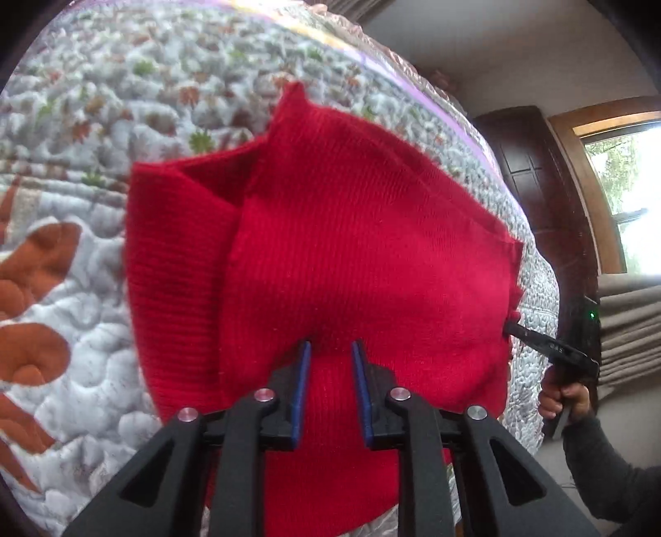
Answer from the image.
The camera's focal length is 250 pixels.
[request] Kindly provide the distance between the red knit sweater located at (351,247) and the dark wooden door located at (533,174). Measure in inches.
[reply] 57.8 inches.
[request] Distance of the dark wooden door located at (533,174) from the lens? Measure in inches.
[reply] 37.4 inches.
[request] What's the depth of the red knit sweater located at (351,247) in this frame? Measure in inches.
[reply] 5.2 inches.
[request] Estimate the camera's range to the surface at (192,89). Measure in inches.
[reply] 3.5 inches.
